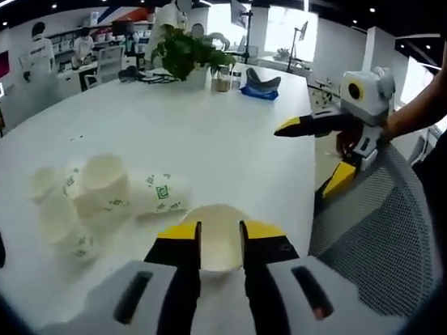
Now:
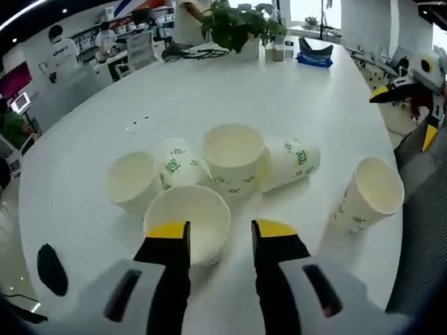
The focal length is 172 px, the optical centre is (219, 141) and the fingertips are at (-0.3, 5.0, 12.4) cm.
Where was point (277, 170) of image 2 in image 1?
[138, 199]
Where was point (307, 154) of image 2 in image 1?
[169, 190]
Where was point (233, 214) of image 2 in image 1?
[109, 228]
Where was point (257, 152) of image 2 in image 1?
[113, 181]
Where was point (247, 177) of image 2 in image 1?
[112, 200]
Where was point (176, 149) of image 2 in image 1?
[75, 168]
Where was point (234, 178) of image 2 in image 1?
[103, 199]
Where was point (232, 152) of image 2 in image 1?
[100, 177]
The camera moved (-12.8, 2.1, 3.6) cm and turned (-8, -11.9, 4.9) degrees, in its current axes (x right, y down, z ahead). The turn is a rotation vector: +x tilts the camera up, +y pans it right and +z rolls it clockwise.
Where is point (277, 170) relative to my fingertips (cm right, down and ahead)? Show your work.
In image 1: (138, 199)
Lens distortion: too large to triangulate
Estimated depth ~ 18.8 cm
Right of the camera ~ 6.6 cm
Down from the camera ~ 3.3 cm
From the fingertips = (right, down, depth) - fingertips = (6.6, 3.3, 18.8) - (-0.3, 5.0, 12.4) = (6.9, -1.7, 6.4) cm
Between the fingers? no
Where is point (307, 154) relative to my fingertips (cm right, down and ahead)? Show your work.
In image 1: (169, 190)
Lens distortion: too large to triangulate
Estimated depth ~ 20.2 cm
Right of the camera ~ 11.4 cm
Down from the camera ~ 1.7 cm
From the fingertips = (right, down, depth) - fingertips = (11.4, 1.7, 20.2) - (-0.3, 5.0, 12.4) = (11.7, -3.3, 7.8) cm
Between the fingers? no
